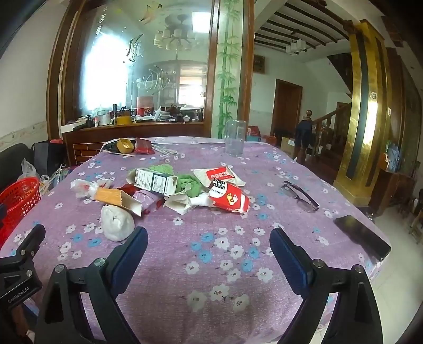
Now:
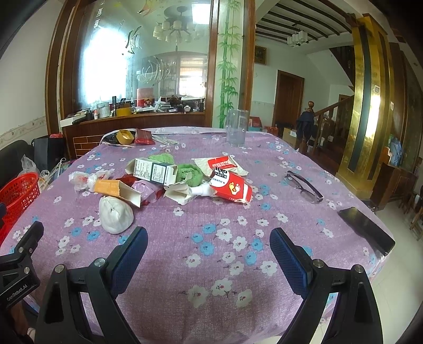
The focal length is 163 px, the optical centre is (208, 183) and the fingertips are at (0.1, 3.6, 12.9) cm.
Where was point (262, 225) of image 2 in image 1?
[259, 234]
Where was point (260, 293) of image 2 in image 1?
[256, 298]
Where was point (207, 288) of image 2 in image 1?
[205, 293]
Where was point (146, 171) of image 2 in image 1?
[147, 181]
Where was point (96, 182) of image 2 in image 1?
[98, 190]
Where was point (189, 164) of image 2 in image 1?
[188, 175]
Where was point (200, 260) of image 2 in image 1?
[198, 267]
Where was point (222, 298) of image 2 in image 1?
[220, 302]
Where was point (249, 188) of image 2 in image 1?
[246, 198]
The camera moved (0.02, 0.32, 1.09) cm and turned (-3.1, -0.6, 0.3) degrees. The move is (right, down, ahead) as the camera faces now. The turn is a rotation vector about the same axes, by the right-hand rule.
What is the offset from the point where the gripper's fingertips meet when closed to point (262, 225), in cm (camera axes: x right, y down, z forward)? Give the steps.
In image 1: (259, 234)
Lens distortion: small
Without the rotation = (259, 234) rotated by (3.1, 0.6, -0.3) degrees = (260, 224)
Disparity in x = 260 - 262 = -2 px, too small to triangulate
Estimated depth ≈ 25.4 cm
Right of the camera ≈ 9.0 cm
Down from the camera ≈ 7.1 cm
Offset = (right, down, depth) - fingertips = (9.0, 7.1, 25.4) - (0.1, 3.6, 12.9) = (8.9, 3.5, 12.5) cm
If I closed now, would that point be between the fingertips? no
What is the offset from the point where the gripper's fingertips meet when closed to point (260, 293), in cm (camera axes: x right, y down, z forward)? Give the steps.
In image 1: (256, 298)
Lens distortion: too large to triangulate
Estimated depth ≈ 14.3 cm
Right of the camera ≈ 5.8 cm
Down from the camera ≈ 12.3 cm
Offset = (right, down, depth) - fingertips = (5.8, 12.3, 14.3) - (0.1, 3.6, 12.9) = (5.7, 8.7, 1.4) cm
If I closed now, would that point be between the fingertips? no
